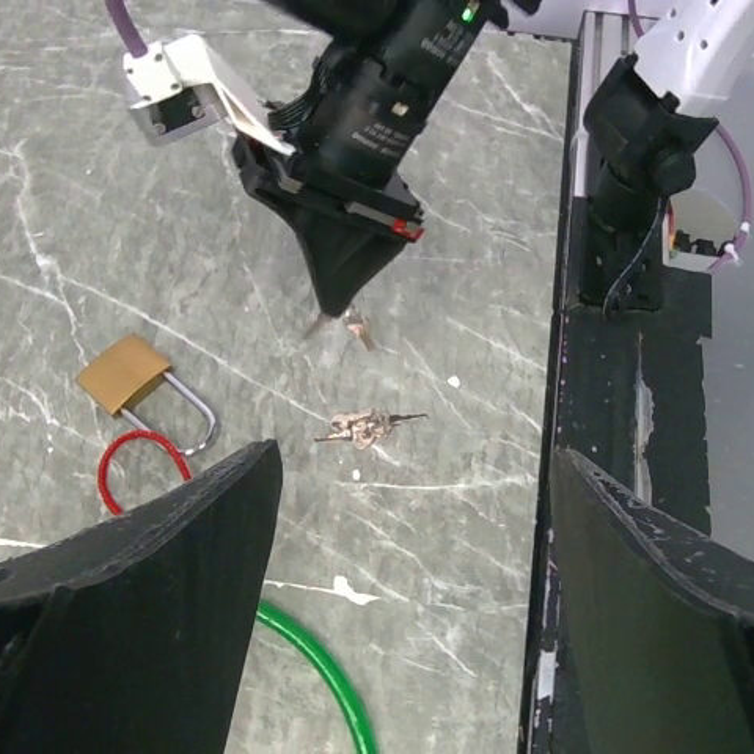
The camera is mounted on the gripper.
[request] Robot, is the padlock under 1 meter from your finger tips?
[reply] Yes
